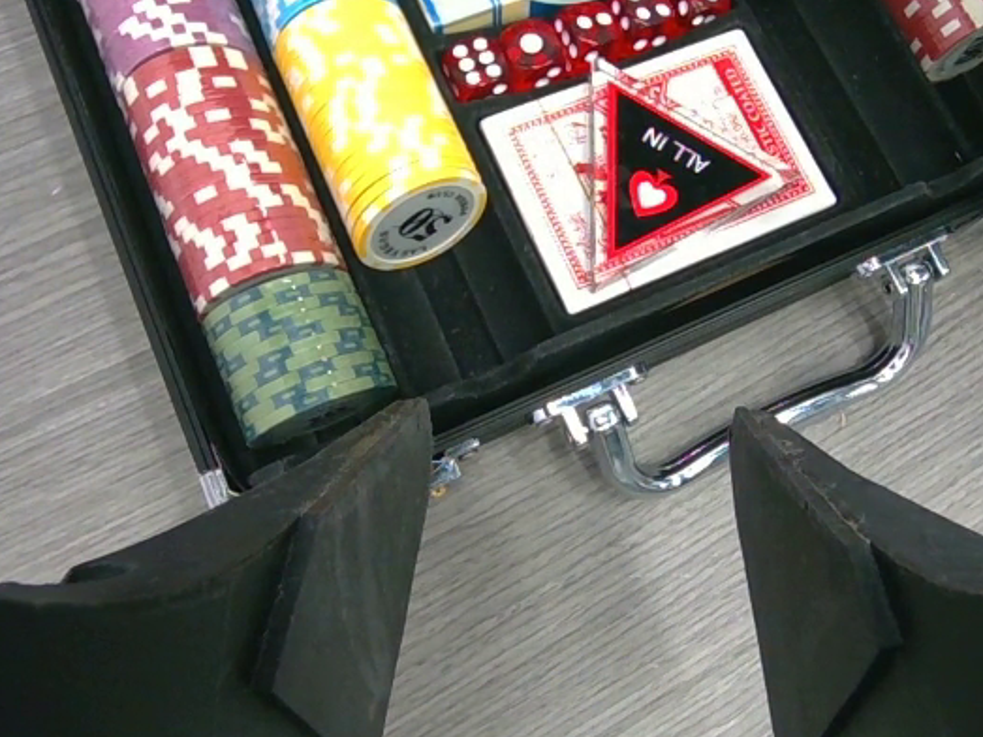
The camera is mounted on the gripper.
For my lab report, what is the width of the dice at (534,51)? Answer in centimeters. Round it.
2

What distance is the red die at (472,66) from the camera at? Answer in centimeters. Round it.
24

